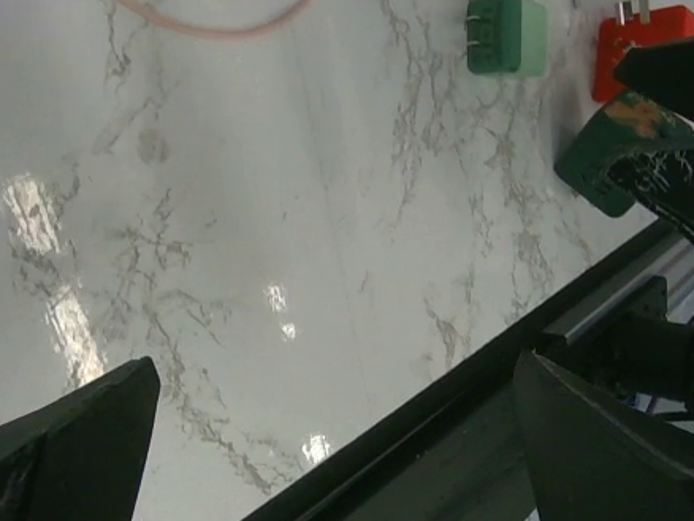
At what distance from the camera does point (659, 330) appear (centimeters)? 48.2cm
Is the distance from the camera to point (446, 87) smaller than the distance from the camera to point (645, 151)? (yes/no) no
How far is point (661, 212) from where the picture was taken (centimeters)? 21.5cm
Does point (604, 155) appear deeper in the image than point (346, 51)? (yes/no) yes
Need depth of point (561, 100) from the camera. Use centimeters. 43.6cm
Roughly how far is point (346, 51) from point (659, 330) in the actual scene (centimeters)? 34.2cm
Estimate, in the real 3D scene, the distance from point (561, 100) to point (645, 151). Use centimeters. 24.6cm
